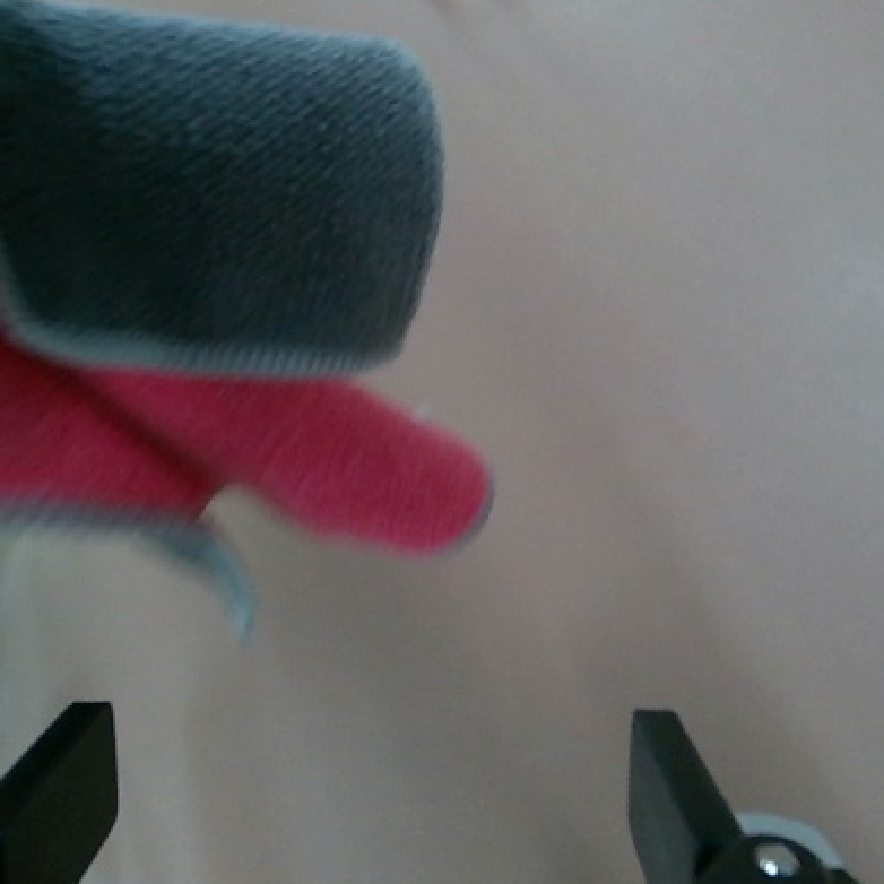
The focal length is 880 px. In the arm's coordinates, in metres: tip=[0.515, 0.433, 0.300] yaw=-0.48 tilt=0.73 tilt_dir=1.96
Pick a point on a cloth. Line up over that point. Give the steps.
Cloth: at (211, 200)
Where the gripper would land: (782, 708)
Gap right in the image ≈ 0.015 m (as if seen from straight overhead; perspective puts the point's pixel left of the landing spot)
Gap up in the image ≈ 0.075 m
Image right, in the arm's axes = (cos(yaw), sin(yaw)) = (cos(-0.48), sin(-0.48)) = (0.887, -0.462)
Image up, in the arm's axes = (-sin(yaw), cos(yaw)) = (0.462, 0.887)
Move = gap right × image right + gap up × image up = 0.015 × (0.887, -0.462) + 0.075 × (0.462, 0.887) = (0.048, 0.060) m
Goal = tip + move = (0.515, 0.433) + (0.048, 0.060) = (0.563, 0.493) m
Distance to move = √(0.048² + 0.060²) = 0.077 m
Lined up to begin with (within 0.02 m)? 0.077 ≥ 0.02, so no
